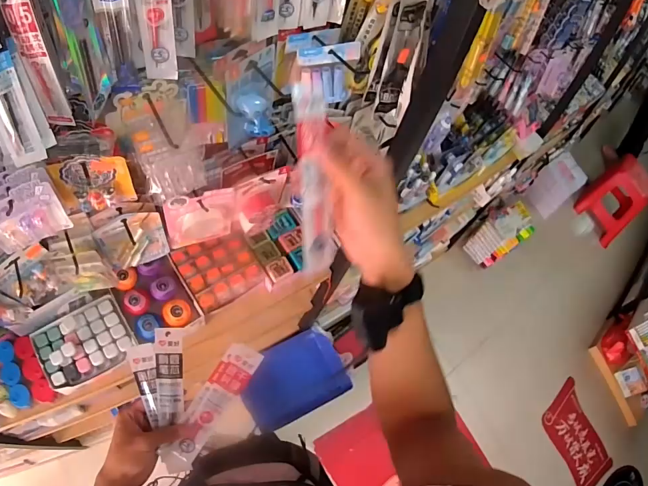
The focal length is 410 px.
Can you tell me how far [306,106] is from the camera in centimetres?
34.9

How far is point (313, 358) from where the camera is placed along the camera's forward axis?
1295mm

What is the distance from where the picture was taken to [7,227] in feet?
1.07

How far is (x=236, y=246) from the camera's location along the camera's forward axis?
32.49 inches

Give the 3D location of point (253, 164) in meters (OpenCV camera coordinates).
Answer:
(-0.099, -0.111, 0.568)

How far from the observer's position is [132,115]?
0.41m

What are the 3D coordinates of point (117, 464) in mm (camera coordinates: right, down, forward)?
(-234, 279, 402)

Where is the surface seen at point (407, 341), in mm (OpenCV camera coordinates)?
(88, 101, 410)

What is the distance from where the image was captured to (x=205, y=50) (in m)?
0.46

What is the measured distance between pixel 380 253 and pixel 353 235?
0.03 m

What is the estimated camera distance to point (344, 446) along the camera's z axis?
150.2 centimetres

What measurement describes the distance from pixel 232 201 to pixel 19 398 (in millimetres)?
559

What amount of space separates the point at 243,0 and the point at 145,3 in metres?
0.11

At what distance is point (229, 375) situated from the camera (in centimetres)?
49.7

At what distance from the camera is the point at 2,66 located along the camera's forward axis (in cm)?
23.6
